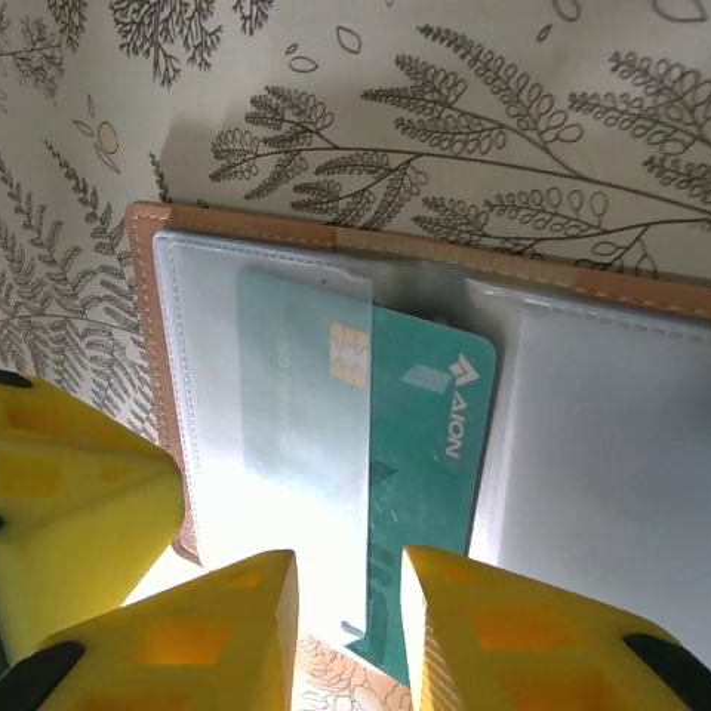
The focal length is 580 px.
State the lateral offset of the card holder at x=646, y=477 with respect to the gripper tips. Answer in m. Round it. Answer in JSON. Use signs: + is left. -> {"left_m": -0.04}
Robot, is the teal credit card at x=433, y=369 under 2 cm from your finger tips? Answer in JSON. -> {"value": false}
